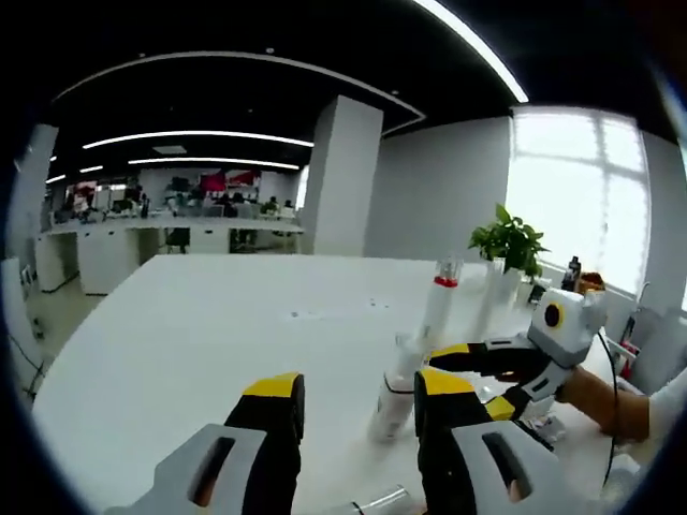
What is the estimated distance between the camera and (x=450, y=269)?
1.190 feet

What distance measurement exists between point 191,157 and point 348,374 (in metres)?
5.54

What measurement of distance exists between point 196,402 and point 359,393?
0.20m

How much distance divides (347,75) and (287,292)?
2.56m

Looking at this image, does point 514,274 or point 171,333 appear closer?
point 171,333

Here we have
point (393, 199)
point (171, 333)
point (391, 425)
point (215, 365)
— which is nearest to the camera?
point (391, 425)

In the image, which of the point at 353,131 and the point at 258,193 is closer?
the point at 353,131

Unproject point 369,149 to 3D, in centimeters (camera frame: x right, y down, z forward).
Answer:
(21.7, -161.6, 273.4)

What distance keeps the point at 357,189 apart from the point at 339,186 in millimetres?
260

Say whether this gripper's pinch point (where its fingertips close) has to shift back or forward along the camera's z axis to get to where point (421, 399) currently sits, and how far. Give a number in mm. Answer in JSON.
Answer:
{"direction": "back", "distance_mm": 43}

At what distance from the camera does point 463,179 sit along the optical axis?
7.694ft

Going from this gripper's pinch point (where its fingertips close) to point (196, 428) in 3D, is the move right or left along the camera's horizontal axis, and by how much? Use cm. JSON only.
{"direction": "left", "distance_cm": 15.1}

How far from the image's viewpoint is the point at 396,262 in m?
1.21

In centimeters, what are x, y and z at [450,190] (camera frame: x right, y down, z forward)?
(119.7, -98.9, 251.1)

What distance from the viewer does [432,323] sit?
0.38 m

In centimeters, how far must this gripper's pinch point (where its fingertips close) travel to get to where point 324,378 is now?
17.8

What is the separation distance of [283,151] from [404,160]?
2873 millimetres

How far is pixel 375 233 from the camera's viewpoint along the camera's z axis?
378.1 cm

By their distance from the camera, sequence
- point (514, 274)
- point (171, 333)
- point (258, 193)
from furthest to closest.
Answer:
point (258, 193), point (514, 274), point (171, 333)

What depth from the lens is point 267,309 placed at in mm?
435

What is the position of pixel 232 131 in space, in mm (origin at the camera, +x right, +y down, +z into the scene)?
(-2257, -2588, 3201)

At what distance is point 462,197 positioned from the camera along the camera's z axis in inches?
93.44

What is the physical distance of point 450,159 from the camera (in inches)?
97.47

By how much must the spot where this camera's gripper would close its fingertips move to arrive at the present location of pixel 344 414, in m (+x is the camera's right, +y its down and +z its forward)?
(-0.008, 0.109, 0.091)

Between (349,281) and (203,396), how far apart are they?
571mm

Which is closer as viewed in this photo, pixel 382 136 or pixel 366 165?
pixel 366 165

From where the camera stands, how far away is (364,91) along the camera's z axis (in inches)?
88.90
